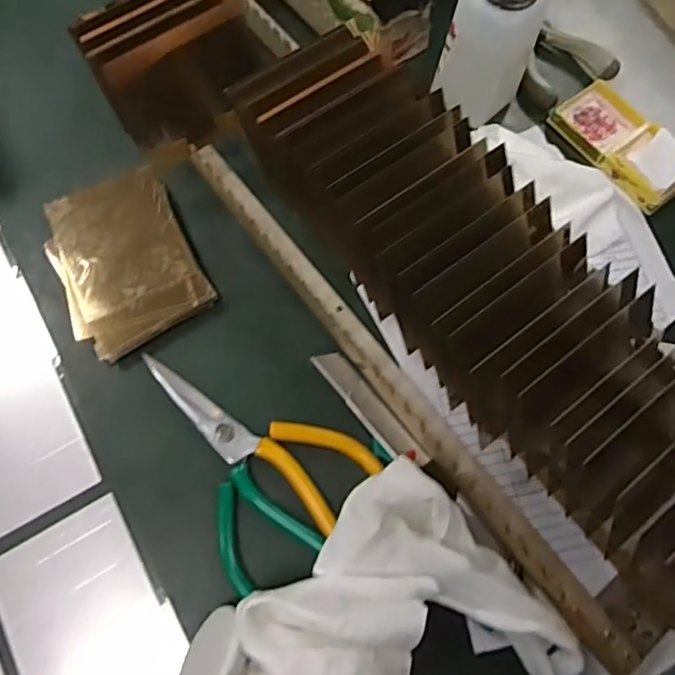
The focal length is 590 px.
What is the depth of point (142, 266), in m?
0.407
